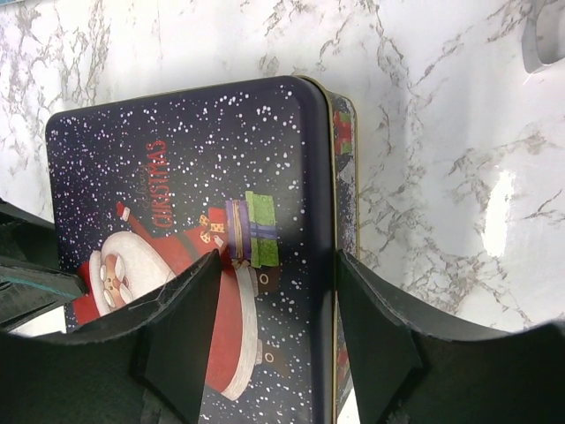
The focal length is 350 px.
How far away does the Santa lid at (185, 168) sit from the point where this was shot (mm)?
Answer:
151 mm
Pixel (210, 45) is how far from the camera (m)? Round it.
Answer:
0.21 m
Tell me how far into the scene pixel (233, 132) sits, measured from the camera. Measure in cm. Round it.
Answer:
14 cm
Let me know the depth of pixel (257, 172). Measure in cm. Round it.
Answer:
13 cm
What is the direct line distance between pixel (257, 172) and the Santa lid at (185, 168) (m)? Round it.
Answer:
0.04 m
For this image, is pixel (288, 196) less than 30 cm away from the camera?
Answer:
yes
